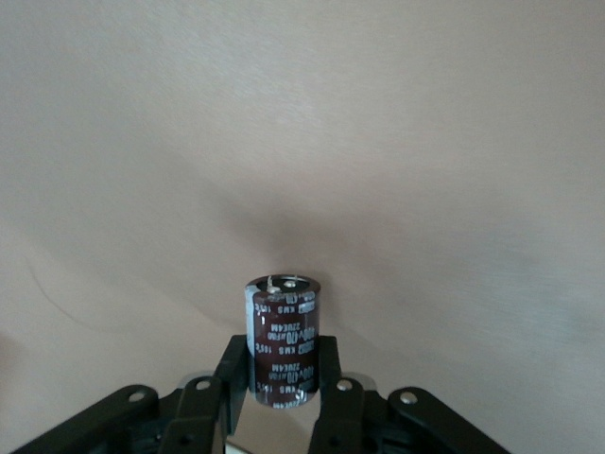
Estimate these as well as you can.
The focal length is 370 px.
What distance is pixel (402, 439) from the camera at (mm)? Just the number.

104

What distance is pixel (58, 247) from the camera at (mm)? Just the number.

188

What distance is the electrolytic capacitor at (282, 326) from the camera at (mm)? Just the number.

135

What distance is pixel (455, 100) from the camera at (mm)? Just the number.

157

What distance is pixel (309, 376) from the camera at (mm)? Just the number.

142

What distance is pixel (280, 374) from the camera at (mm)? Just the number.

137

